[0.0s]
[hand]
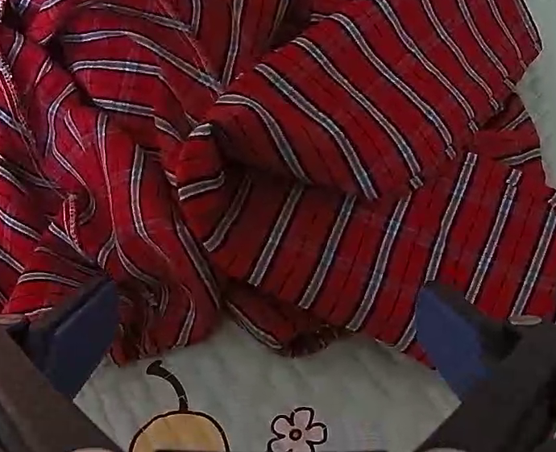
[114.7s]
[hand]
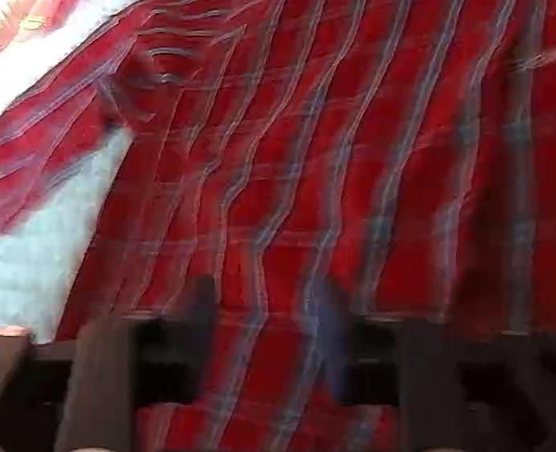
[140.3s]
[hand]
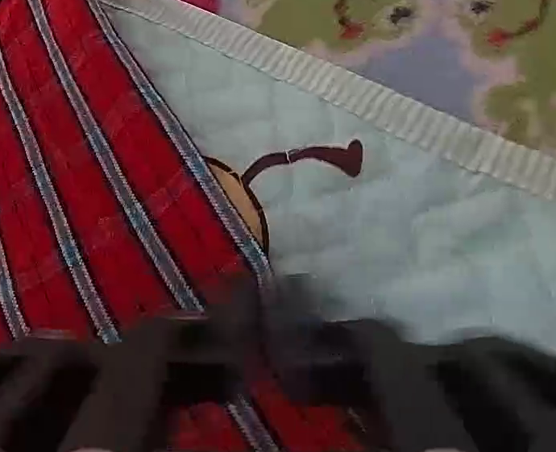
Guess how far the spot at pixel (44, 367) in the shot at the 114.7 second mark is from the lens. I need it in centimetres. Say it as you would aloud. nine centimetres
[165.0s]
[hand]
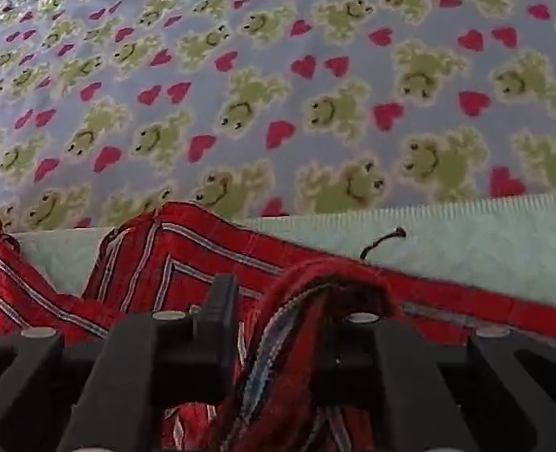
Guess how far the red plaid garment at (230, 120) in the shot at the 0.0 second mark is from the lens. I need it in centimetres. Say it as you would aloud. twenty-seven centimetres
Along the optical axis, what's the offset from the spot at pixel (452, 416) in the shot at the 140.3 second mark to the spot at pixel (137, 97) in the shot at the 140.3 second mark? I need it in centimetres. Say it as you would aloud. ten centimetres
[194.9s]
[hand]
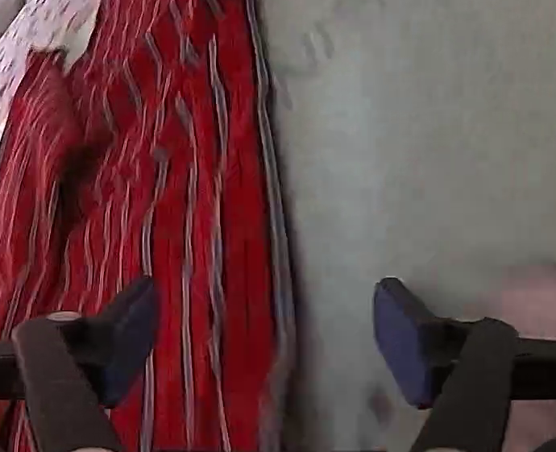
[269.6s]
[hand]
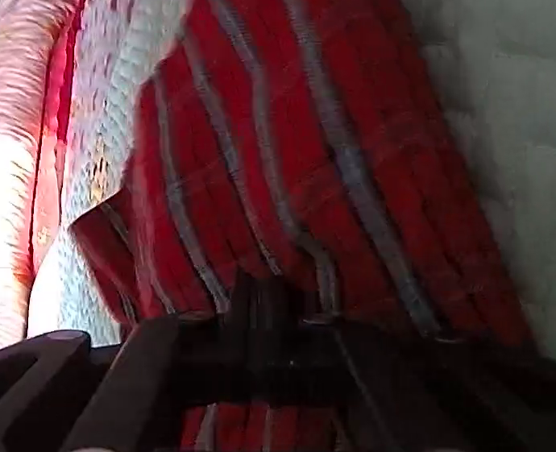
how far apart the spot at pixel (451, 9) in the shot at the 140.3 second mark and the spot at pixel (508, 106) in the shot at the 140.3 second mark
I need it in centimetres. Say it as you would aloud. four centimetres
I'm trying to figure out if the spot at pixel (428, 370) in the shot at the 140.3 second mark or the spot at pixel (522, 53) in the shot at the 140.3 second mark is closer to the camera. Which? the spot at pixel (428, 370) in the shot at the 140.3 second mark
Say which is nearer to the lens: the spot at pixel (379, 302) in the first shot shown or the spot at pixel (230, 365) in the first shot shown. the spot at pixel (379, 302) in the first shot shown
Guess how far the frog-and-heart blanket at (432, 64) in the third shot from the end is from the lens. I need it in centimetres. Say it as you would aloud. fifty-three centimetres
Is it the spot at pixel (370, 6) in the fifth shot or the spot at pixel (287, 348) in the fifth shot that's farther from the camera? the spot at pixel (370, 6) in the fifth shot
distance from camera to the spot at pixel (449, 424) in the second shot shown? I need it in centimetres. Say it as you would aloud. seven centimetres
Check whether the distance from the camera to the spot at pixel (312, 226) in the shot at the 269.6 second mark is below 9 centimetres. no
